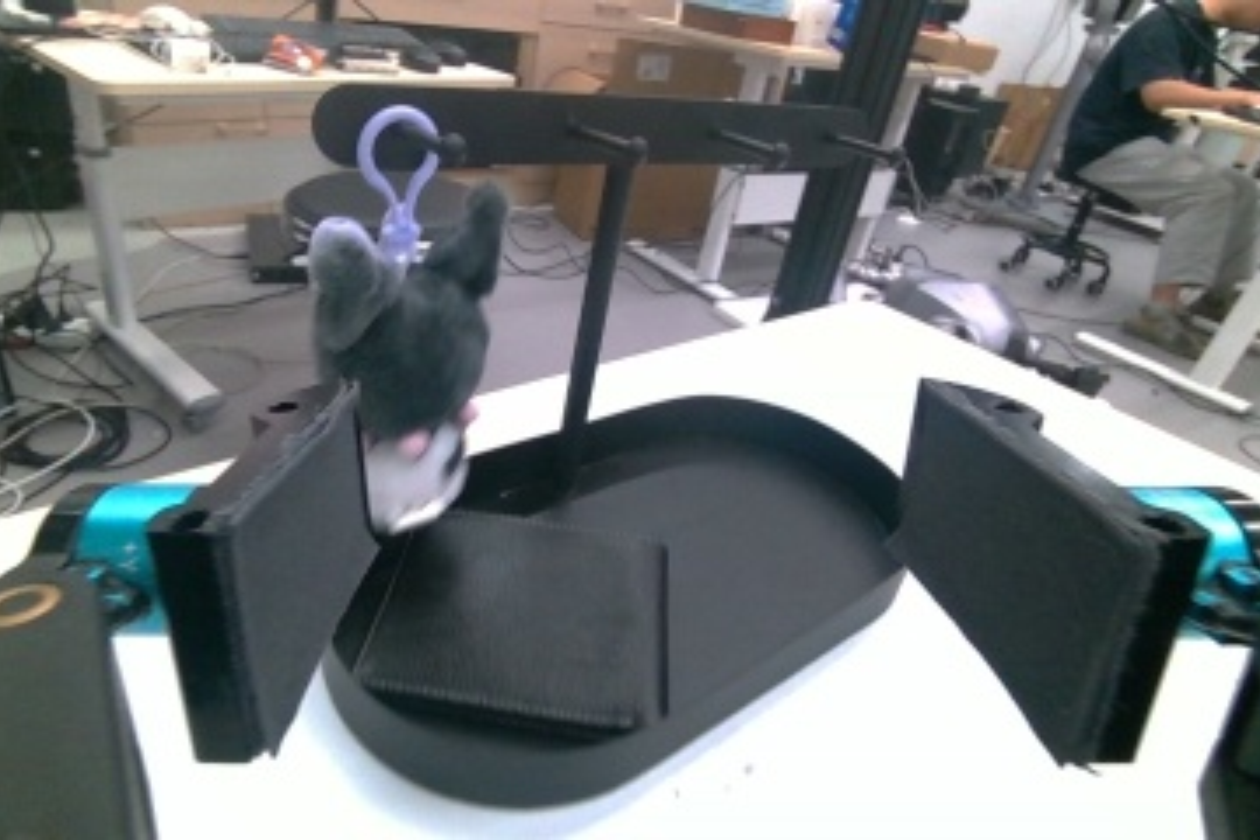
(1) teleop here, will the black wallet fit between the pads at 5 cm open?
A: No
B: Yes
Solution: A: No
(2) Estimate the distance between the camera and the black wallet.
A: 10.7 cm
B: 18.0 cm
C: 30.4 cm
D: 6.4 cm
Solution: C: 30.4 cm
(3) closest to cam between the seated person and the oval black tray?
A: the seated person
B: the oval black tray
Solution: B: the oval black tray
